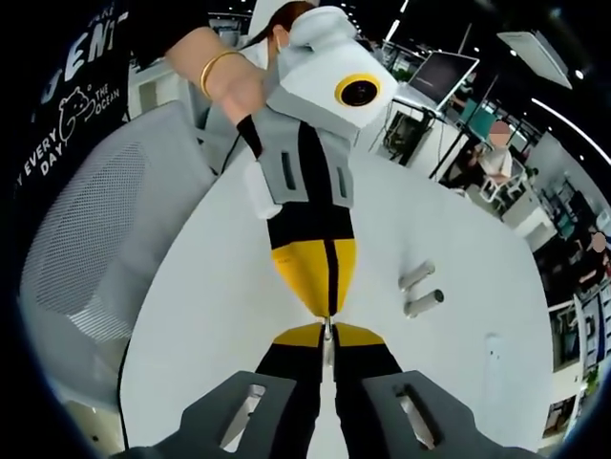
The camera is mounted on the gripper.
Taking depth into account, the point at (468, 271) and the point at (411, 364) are 25.4 cm apart.
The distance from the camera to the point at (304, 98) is 9.7 cm.
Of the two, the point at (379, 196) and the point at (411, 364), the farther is the point at (379, 196).
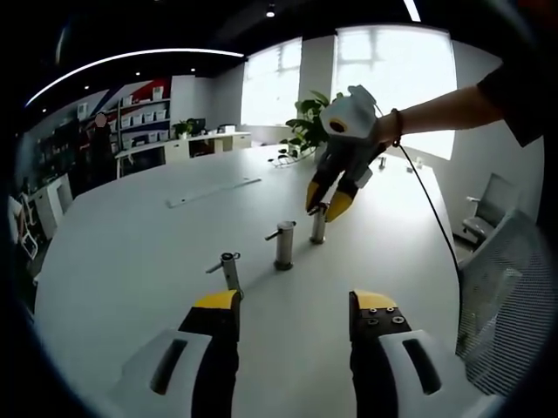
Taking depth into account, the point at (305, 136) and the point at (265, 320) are 77.2 cm apart.
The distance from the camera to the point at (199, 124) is 330.6 cm.
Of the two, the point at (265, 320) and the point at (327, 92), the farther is the point at (327, 92).
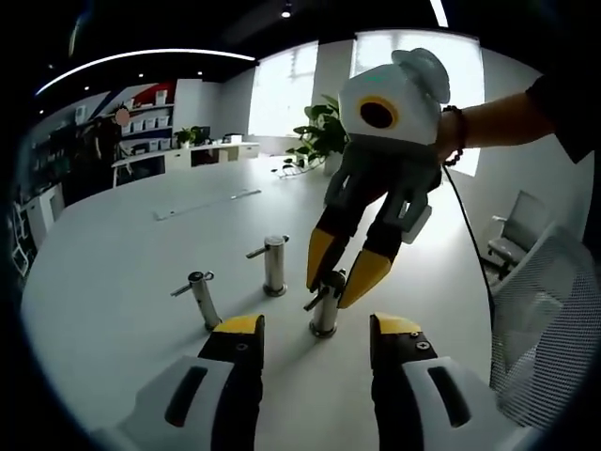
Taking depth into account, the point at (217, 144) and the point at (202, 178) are 311.5 cm apart.
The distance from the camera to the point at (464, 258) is 31.1 cm.
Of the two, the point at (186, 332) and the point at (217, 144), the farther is the point at (217, 144).
